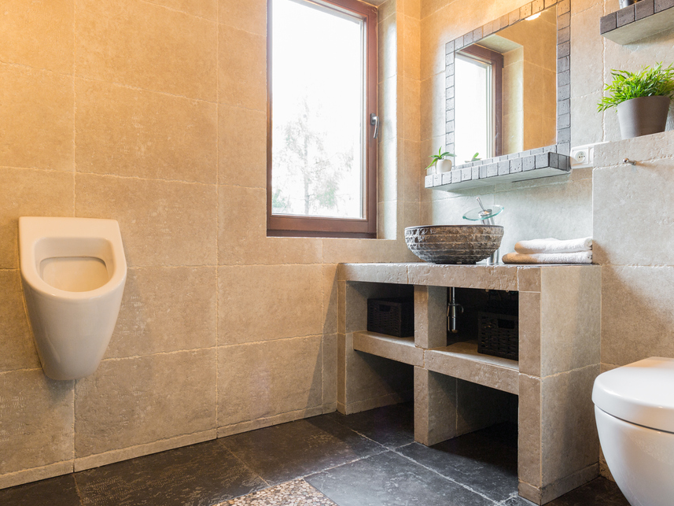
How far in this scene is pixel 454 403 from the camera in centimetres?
208

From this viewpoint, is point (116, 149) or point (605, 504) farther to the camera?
point (116, 149)

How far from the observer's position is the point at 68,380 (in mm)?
1829

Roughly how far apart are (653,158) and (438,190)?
1.25 meters

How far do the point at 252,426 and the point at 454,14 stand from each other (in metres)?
2.32

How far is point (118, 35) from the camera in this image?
1950mm

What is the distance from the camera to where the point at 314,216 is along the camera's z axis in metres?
2.56

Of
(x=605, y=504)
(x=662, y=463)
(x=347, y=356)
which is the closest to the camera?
(x=662, y=463)

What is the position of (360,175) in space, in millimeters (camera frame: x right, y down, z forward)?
(139, -437, 2776)

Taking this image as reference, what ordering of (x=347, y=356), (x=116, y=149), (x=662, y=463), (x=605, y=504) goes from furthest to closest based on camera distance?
(x=347, y=356), (x=116, y=149), (x=605, y=504), (x=662, y=463)

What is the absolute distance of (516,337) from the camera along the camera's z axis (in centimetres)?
172

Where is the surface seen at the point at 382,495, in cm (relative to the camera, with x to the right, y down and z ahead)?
(15, 79, 160)

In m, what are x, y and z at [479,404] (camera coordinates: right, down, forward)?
(0.65, 0.68, 2.18)

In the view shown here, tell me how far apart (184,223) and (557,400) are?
1547mm

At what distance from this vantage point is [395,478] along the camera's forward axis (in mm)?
1717

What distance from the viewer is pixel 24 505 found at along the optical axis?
163cm

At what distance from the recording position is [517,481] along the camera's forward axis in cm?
166

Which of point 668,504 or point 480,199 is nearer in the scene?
point 668,504

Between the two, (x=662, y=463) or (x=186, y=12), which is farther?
(x=186, y=12)

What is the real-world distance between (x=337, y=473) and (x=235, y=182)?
49.5 inches

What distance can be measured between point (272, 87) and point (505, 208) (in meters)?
1.27

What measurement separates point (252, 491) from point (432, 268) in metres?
1.01

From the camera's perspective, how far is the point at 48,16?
1.83m
